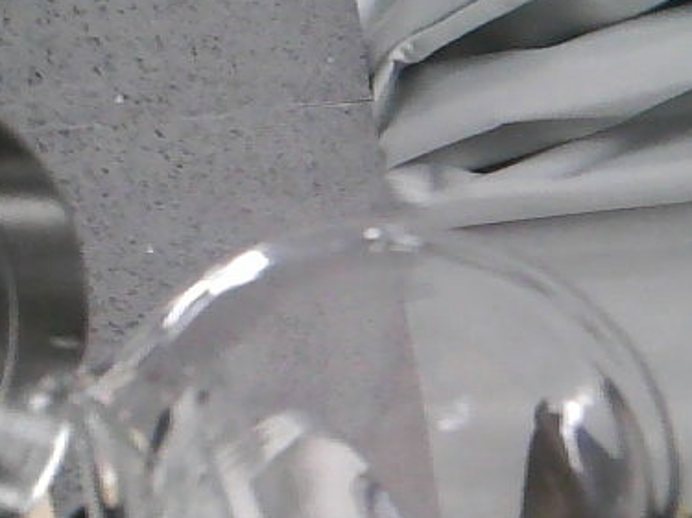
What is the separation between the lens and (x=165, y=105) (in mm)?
374

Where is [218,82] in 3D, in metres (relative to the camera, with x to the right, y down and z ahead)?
(-0.057, -0.080, 0.410)

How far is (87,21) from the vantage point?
1.109ft

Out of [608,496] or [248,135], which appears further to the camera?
[248,135]

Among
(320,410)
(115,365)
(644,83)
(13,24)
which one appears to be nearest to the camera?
(115,365)

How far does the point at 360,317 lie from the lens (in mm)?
135

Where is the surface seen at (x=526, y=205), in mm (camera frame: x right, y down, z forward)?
(104, -31, 515)

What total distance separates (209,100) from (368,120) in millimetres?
159

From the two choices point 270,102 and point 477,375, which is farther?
point 270,102

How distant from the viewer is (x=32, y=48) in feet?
1.027

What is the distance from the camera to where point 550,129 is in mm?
514

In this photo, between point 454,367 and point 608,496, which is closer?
point 608,496

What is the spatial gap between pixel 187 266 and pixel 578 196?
23.2 centimetres

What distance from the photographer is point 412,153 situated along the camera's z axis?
54.8 centimetres

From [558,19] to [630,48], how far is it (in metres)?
0.044

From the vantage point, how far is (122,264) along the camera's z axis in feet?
1.127

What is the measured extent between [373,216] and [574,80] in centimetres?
14.1

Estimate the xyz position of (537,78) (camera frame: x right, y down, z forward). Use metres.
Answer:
(0.106, -0.099, 0.491)

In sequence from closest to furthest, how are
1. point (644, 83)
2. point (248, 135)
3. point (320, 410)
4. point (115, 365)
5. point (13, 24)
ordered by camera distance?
point (115, 365), point (320, 410), point (13, 24), point (248, 135), point (644, 83)

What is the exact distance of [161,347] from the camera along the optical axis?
93 millimetres

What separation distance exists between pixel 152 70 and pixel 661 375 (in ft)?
1.108

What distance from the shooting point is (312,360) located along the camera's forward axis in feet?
0.385
